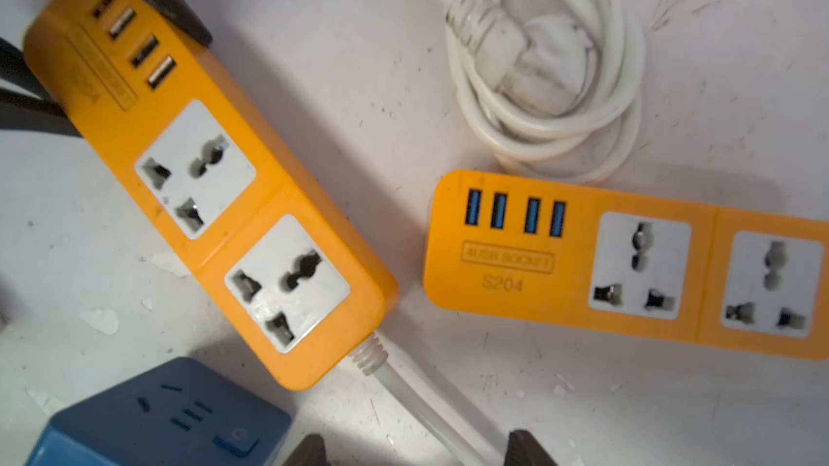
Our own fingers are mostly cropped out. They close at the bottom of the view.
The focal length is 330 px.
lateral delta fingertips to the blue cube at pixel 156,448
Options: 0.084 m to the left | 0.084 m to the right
0.084 m to the left
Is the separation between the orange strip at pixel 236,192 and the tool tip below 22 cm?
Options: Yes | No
Yes
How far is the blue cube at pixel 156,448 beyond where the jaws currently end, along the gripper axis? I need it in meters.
0.006 m
